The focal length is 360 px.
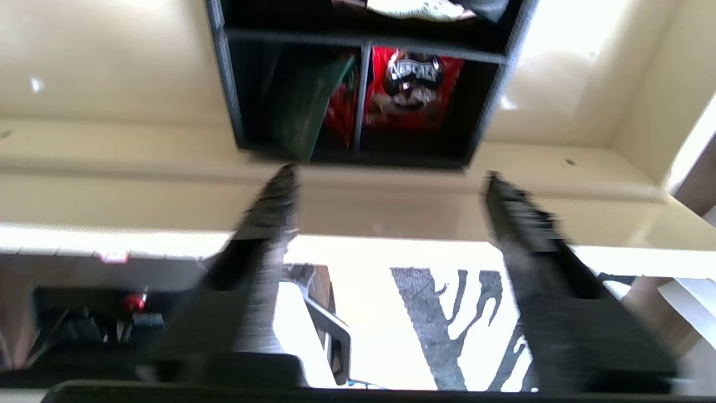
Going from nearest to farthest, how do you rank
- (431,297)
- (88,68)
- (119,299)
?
(88,68)
(119,299)
(431,297)

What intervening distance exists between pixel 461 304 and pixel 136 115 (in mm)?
750

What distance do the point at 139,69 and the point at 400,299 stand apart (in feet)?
2.289

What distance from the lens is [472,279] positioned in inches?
30.67

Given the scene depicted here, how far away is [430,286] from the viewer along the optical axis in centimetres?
79.2

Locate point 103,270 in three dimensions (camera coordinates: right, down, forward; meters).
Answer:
(-0.319, 0.083, 0.443)

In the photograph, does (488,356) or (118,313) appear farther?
(488,356)

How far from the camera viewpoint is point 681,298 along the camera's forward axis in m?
0.766

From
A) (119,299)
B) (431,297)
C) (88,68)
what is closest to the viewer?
(88,68)

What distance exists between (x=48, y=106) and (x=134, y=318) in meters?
0.340

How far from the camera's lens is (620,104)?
0.861ft

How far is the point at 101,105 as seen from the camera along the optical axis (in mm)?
247

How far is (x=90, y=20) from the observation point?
0.218 m

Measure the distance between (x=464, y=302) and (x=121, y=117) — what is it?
752 millimetres

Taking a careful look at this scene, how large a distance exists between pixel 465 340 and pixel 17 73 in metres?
0.919

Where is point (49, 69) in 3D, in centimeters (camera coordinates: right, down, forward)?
(-20.4, -8.8, 23.4)

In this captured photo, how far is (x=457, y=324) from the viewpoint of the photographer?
0.858m

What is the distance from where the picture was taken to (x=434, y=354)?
921 mm

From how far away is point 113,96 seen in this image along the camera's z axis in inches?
9.59

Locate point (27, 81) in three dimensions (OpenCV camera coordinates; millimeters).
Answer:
(-222, -82, 238)

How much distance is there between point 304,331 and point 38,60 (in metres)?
0.429

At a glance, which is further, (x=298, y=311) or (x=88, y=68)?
(x=298, y=311)

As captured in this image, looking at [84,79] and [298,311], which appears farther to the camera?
[298,311]
